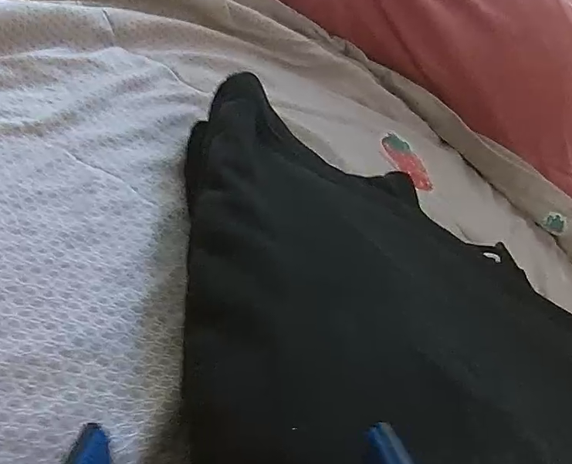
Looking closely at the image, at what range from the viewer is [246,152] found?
0.205m

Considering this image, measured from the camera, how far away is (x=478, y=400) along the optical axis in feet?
0.618

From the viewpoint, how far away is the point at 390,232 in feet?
0.809

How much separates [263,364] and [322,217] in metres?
0.090

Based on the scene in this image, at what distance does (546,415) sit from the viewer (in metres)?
0.230

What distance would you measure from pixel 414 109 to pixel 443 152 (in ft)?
0.194

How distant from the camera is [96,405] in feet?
0.392

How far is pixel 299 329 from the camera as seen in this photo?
0.149 m

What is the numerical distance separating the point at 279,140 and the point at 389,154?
19.1 centimetres

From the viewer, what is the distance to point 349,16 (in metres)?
0.484

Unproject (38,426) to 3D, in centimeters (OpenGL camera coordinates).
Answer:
(-6.5, -5.0, -10.5)

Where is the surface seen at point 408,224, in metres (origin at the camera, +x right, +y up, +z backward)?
(0.073, 0.006, -0.279)

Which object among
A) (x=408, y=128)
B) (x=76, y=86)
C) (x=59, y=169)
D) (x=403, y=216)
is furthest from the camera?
(x=408, y=128)

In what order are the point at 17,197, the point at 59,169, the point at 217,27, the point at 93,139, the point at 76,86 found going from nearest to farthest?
the point at 17,197 → the point at 59,169 → the point at 93,139 → the point at 76,86 → the point at 217,27

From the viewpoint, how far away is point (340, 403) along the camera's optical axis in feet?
0.452

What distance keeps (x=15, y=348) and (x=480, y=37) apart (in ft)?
1.720

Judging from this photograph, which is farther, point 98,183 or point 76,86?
point 76,86

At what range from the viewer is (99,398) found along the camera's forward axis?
12.2 centimetres

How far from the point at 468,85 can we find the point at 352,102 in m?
0.169

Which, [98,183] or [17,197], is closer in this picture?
[17,197]

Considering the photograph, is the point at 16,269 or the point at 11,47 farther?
the point at 11,47

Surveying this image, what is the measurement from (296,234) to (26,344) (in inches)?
4.16

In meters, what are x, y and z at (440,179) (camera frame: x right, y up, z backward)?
(0.149, 0.054, -0.444)
